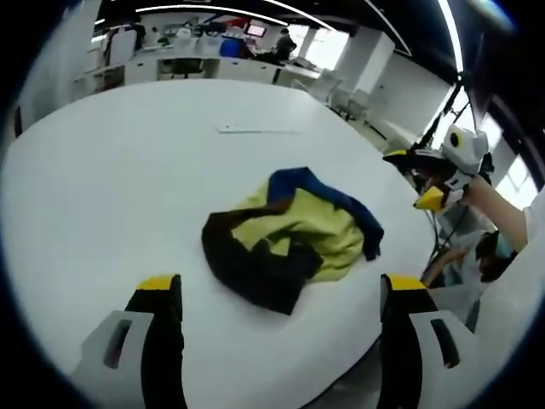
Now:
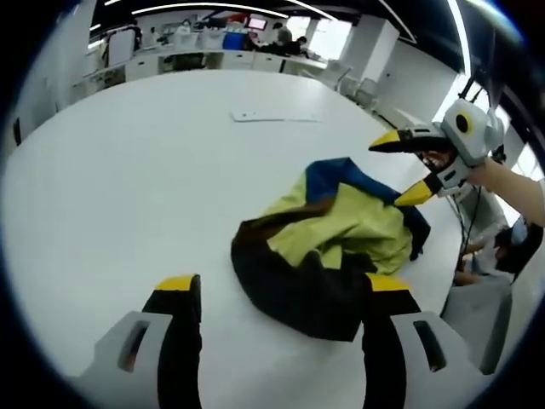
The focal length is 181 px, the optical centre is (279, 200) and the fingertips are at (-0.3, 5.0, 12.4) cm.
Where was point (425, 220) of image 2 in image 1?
[378, 223]
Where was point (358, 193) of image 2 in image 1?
[312, 197]
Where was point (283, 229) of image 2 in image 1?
[244, 222]
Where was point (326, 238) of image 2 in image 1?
[274, 230]
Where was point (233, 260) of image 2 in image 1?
[203, 243]
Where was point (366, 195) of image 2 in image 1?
[319, 199]
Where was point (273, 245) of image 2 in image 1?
[235, 234]
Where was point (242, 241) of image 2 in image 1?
[210, 228]
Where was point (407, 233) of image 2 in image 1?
[355, 232]
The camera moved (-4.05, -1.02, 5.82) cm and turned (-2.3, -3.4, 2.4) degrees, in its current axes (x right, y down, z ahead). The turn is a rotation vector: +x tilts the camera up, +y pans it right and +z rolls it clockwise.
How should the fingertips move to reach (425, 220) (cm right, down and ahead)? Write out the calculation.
Same point in image 1: (378, 223)
Lens distortion: too large to triangulate
Depth by eye: about 21.9 cm
Right of the camera: about 23.3 cm
Down from the camera: about 3.2 cm
Offset = (right, down, depth) - fingertips = (23.3, 3.2, 21.9) - (-0.3, 5.0, 12.4) = (23.6, -1.8, 9.5) cm
Between the fingers? no
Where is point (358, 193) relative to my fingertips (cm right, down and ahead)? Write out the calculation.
Same point in image 1: (312, 197)
Lens distortion: too large to triangulate
Depth by eye: about 24.2 cm
Right of the camera: about 11.2 cm
Down from the camera: about -0.9 cm
Offset = (right, down, depth) - fingertips = (11.2, -0.9, 24.2) - (-0.3, 5.0, 12.4) = (11.5, -5.9, 11.8) cm
Between the fingers? no
